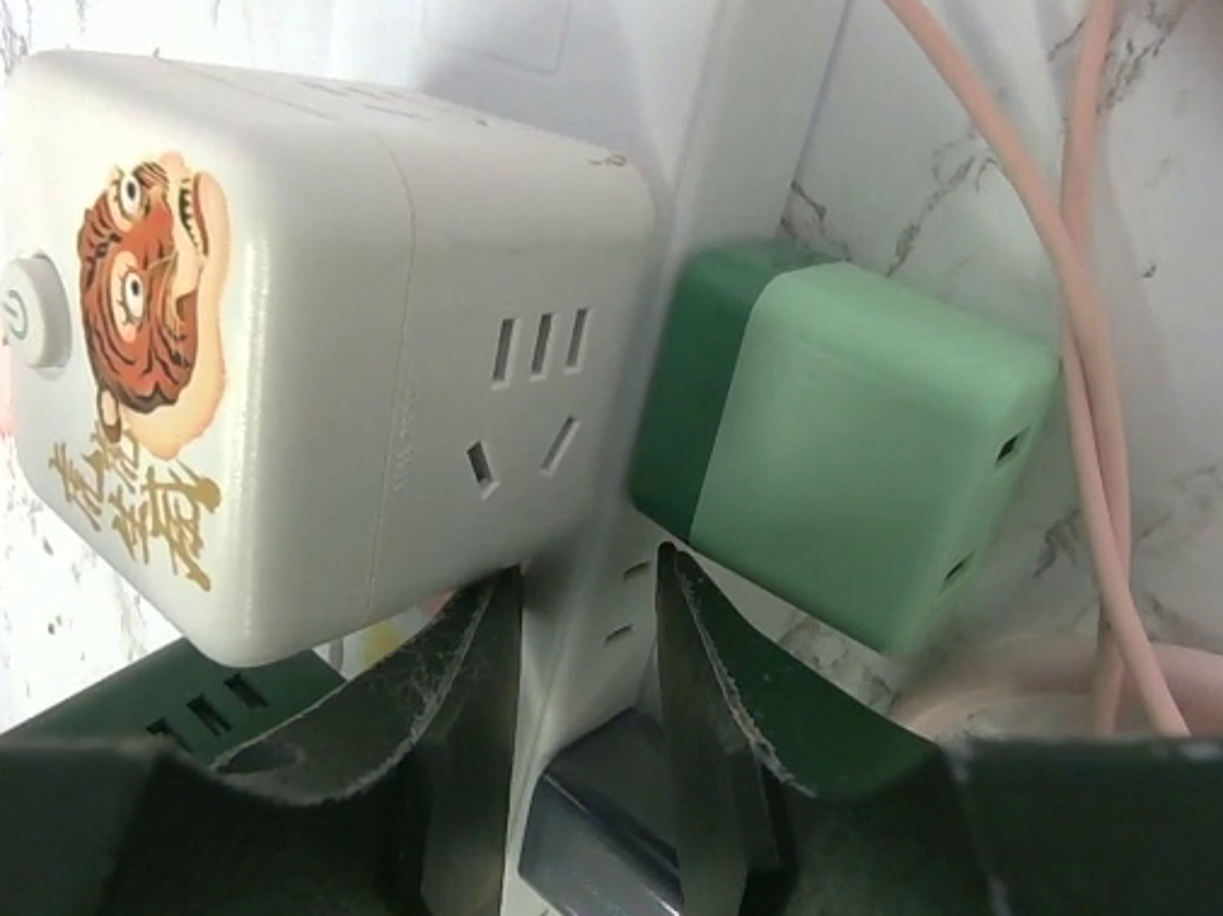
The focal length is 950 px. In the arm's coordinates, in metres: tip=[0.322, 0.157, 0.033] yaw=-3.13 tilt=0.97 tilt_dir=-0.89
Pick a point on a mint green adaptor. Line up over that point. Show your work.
Mint green adaptor: at (851, 438)
Spot straight below the gripper: (590, 571)
Offset right in the picture: about 0.045 m
Offset up in the picture: about 0.026 m
Picture right, in the arm's axes = (cos(yaw), sin(yaw)) = (cos(-3.13), sin(-3.13)) = (-1.000, -0.012)
Picture up, in the arm's axes = (-sin(yaw), cos(yaw)) = (0.012, -1.000)
Move = offset right * picture right + offset up * picture up = 0.045 * (-1.000, -0.012) + 0.026 * (0.012, -1.000) = (-0.045, -0.027) m
New position = tip + move = (0.322, 0.157) + (-0.045, -0.027) = (0.277, 0.130) m
Length of the move = sqrt((-0.045)^2 + (-0.027)^2) = 0.052 m
Already lined up (within 0.02 m)? 0.052 >= 0.02, so no
